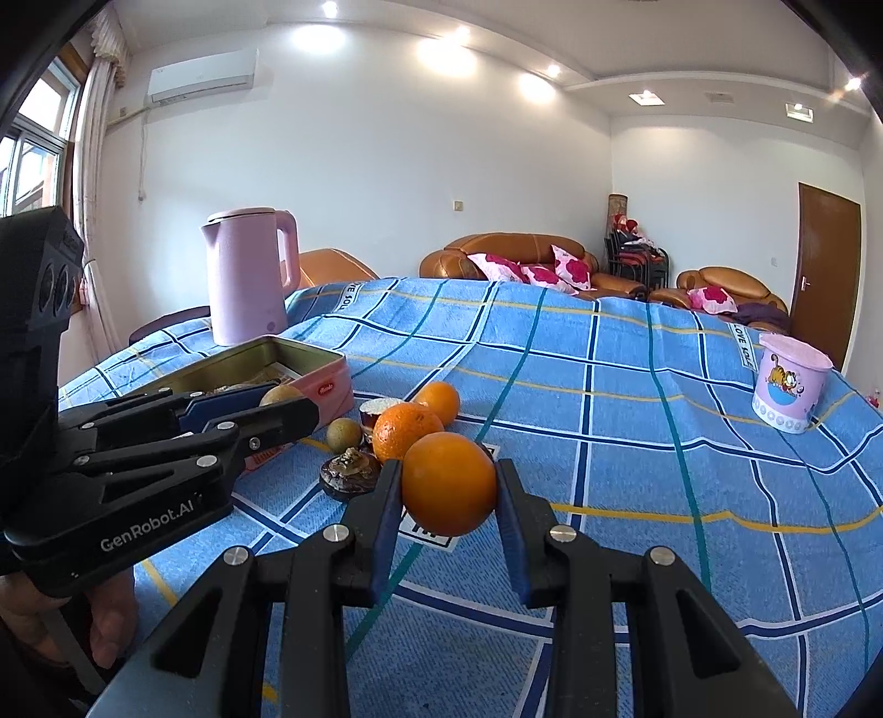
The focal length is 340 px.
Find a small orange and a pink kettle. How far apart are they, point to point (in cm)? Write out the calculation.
Small orange: at (448, 477), depth ~ 10.4 cm
Pink kettle: at (246, 288), depth ~ 44.3 cm
Gap across the image ~ 35.1 cm
Depth gap = 44.3 - 10.4 = 33.9 cm
Distance = sqrt(gap across the image**2 + depth gap**2) = sqrt(35.1**2 + 33.9**2) = 48.8 cm
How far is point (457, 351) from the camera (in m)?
0.404
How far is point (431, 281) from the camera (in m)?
0.520
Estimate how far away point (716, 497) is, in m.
0.160
